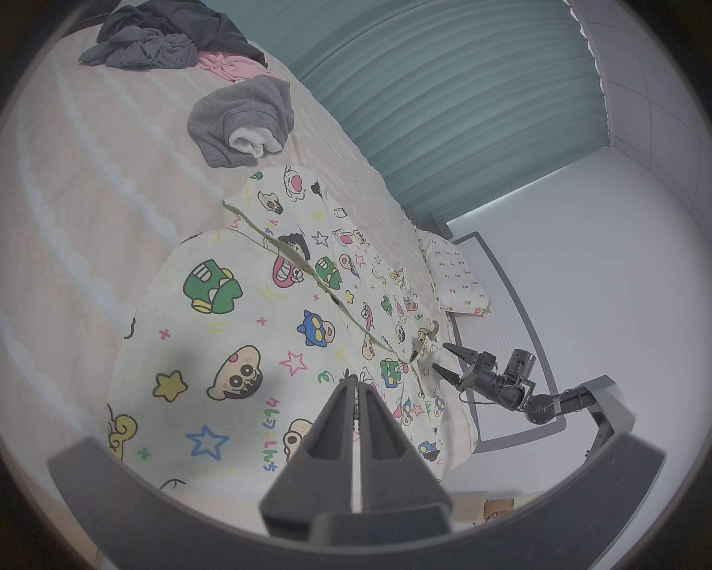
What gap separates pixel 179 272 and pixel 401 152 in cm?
162.8

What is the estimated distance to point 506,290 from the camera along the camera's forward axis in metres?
1.026

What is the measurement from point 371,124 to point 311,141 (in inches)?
40.16

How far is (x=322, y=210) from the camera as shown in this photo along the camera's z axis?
0.297m

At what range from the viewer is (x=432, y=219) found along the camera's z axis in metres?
1.713

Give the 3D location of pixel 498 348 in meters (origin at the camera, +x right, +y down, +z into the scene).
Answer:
(0.785, 0.346, 0.874)

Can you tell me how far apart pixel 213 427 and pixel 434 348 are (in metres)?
0.455

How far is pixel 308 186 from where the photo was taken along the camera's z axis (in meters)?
0.291

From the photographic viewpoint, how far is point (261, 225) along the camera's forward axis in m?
0.202

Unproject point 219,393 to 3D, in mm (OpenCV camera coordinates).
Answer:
(-98, 78, 110)

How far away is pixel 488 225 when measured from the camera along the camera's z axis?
1.400 metres

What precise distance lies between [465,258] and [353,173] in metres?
1.151

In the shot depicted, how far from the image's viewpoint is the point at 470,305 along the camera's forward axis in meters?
1.013

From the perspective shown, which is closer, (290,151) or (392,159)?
(290,151)

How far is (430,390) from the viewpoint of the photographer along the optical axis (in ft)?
1.303

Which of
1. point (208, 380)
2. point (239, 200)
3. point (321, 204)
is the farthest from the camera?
point (321, 204)

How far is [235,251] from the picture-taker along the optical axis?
0.163 meters

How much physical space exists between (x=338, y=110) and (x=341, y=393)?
1.592m

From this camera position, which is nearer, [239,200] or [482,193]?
[239,200]

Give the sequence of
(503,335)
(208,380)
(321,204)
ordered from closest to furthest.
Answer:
(208,380) < (321,204) < (503,335)

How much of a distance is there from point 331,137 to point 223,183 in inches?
26.54

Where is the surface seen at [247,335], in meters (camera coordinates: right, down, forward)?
(-0.091, 0.043, 0.148)

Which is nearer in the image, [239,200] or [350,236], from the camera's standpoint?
[239,200]
